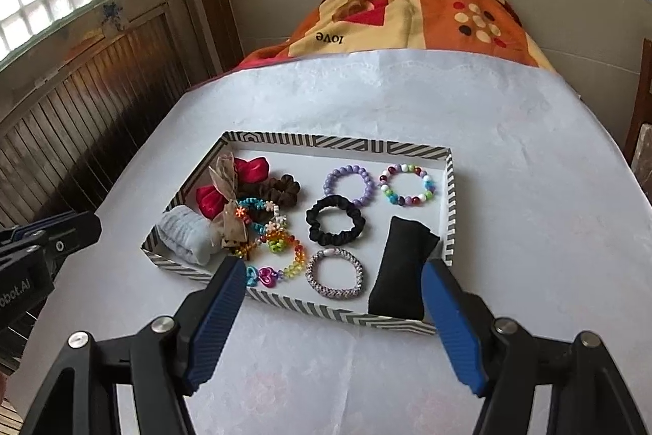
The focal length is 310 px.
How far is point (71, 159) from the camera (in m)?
0.443
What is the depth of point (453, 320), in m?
0.084
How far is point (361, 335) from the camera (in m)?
0.259
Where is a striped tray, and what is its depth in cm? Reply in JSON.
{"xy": [383, 152], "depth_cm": 40.4}
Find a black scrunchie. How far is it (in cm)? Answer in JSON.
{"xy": [332, 201], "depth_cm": 35.8}
